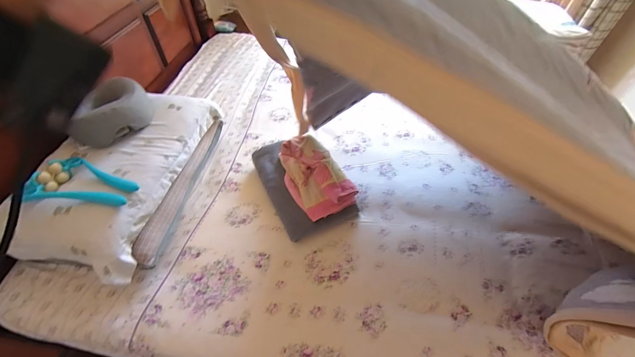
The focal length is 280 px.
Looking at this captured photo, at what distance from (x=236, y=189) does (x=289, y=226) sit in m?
0.276

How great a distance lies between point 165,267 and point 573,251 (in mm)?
1317

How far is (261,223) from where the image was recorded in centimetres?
98.9

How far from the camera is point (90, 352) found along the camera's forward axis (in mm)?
771

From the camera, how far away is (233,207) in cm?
102.8

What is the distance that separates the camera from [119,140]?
941 mm

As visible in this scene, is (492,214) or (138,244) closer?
(138,244)

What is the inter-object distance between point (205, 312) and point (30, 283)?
524mm

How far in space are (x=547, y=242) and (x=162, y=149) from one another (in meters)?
1.340

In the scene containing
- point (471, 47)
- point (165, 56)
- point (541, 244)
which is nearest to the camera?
point (471, 47)

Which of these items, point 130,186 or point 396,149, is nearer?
point 130,186

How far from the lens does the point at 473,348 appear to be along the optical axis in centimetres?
74.7

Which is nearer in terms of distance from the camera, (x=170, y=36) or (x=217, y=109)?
(x=217, y=109)

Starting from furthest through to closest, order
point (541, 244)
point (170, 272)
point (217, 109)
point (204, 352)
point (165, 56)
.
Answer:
point (165, 56)
point (217, 109)
point (541, 244)
point (170, 272)
point (204, 352)

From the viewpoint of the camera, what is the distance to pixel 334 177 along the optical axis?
961 mm

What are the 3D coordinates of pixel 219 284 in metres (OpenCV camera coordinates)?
(-0.300, 0.323, 0.856)

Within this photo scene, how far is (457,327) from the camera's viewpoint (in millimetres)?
779

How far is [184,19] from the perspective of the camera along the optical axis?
59.37 inches

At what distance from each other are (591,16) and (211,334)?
2.919 meters

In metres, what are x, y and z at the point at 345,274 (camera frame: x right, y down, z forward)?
(0.088, 0.301, 0.875)

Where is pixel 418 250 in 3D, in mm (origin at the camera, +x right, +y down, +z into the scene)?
(334, 236, 923)

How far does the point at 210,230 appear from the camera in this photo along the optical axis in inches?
38.23

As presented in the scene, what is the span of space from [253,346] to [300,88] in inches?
28.62
